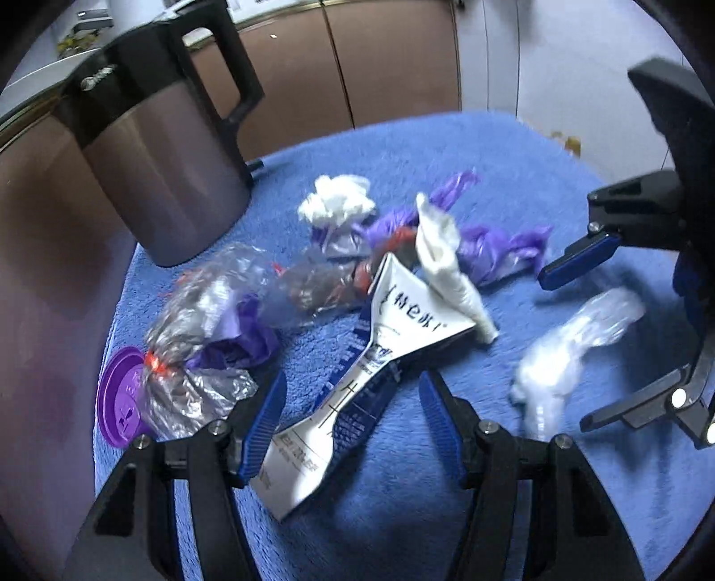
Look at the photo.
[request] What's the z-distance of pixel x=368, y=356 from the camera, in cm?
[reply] Maybe 11.8 cm.
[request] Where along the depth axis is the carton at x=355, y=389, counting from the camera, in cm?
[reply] Estimated at 11.0 cm.
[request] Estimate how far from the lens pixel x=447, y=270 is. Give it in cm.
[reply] Maybe 10.9 cm.
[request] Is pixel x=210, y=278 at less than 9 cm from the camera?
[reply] No
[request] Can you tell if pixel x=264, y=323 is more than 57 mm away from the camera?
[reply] Yes
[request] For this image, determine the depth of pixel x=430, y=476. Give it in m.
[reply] 0.111 m, roughly.
